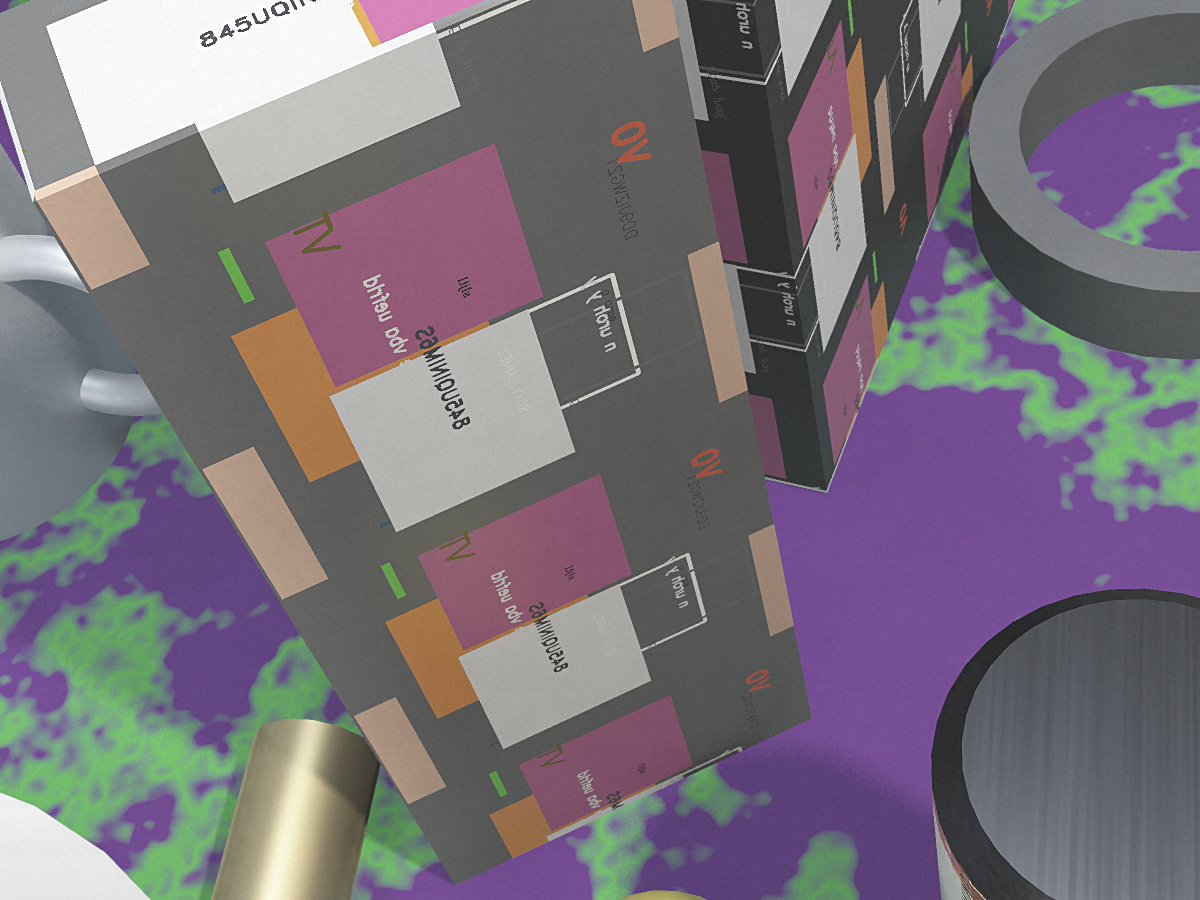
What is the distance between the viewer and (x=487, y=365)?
27.5 cm

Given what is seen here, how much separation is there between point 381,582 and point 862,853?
129 millimetres

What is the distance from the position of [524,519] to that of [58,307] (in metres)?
0.182

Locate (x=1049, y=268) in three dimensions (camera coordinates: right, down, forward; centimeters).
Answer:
(10.1, -4.1, 42.8)

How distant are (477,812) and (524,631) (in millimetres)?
57

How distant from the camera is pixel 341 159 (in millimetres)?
236

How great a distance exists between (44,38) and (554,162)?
0.218 feet

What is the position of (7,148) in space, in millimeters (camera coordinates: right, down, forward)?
(-171, -87, 546)

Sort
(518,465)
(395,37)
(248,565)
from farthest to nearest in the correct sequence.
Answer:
(248,565) → (518,465) → (395,37)

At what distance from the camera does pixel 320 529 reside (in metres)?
0.287

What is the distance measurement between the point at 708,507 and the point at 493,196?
3.57 inches

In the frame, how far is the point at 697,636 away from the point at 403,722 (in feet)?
0.188

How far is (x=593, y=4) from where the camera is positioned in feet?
0.766

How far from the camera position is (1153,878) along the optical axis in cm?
22.7

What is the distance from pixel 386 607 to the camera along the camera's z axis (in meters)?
0.309

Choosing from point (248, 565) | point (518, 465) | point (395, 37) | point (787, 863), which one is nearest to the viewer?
point (395, 37)

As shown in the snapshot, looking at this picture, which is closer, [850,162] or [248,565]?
[850,162]

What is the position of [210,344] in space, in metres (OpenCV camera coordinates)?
(-0.051, -0.014, 0.250)

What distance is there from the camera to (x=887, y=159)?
414 millimetres

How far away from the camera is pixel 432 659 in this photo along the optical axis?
0.325m

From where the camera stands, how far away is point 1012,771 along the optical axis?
0.238 meters

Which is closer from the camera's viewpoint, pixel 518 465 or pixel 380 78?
pixel 380 78

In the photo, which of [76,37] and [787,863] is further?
[787,863]
